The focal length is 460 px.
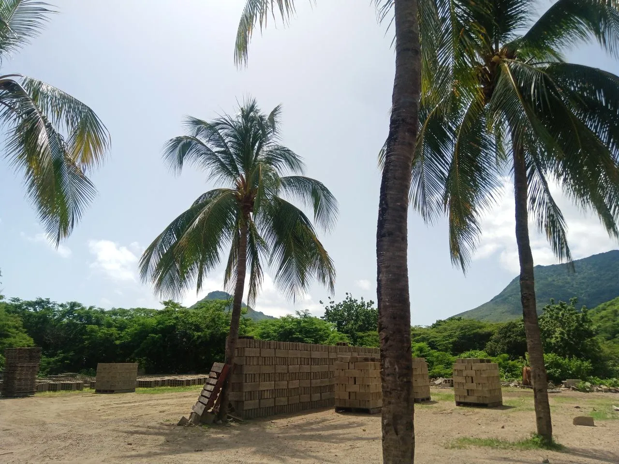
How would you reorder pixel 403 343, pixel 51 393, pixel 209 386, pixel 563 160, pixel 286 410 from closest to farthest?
pixel 403 343
pixel 563 160
pixel 209 386
pixel 286 410
pixel 51 393

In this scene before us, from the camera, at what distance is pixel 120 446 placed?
7.75 meters

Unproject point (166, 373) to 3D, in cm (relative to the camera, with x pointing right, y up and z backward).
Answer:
(-857, -849, -2759)

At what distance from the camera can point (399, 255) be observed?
426 cm

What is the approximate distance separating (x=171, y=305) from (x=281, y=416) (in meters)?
18.3

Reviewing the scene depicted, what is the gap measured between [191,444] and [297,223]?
20.1 ft

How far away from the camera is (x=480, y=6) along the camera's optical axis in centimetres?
661

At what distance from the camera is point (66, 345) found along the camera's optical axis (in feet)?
91.4

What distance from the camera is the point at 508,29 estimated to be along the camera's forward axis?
8961 mm

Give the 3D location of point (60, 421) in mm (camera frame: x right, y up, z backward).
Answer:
(-5598, -4263, -10328)

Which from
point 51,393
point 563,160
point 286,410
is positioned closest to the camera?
point 563,160

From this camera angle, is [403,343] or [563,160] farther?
[563,160]

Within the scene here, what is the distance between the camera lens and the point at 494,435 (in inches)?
364

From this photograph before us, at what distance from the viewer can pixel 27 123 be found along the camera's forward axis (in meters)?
7.84

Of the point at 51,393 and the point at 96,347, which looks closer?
the point at 51,393

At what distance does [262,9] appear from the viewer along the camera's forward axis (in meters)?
5.69

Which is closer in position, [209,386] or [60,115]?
[60,115]

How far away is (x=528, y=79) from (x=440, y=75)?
172 cm

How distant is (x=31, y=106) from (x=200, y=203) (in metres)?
4.97

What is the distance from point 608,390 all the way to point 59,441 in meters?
19.7

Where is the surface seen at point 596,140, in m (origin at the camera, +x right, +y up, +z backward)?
(4.51, 1.44, -7.23)

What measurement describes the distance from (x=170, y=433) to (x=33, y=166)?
5.60 metres

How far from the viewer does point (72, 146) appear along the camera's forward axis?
27.7 ft
